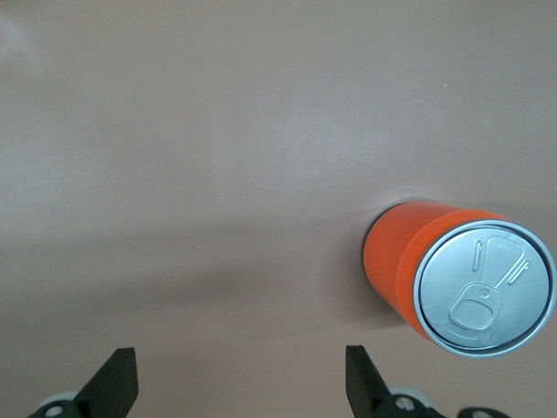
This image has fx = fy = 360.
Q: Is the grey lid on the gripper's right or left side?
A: Confirmed: right.
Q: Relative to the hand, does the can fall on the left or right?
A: Pretty sure it's right.
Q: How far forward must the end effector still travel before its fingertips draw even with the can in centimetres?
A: The can is 23.8 cm ahead.
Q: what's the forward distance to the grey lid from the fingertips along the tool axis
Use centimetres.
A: Close to 23.6 cm.
